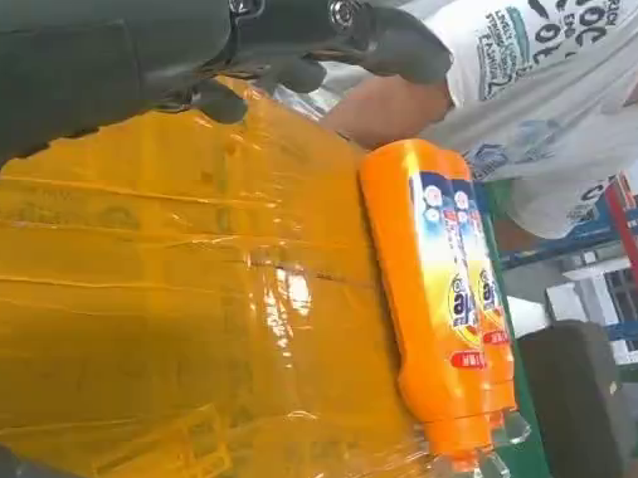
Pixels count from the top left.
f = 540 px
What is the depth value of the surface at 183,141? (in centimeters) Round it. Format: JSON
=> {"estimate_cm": 33}
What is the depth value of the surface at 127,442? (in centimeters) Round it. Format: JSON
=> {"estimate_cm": 25}
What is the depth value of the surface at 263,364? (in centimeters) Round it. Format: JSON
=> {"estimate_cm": 33}
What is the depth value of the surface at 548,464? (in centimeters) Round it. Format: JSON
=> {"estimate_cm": 75}
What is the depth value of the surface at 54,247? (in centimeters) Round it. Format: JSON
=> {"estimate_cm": 24}
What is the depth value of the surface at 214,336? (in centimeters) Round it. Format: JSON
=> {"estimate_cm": 31}
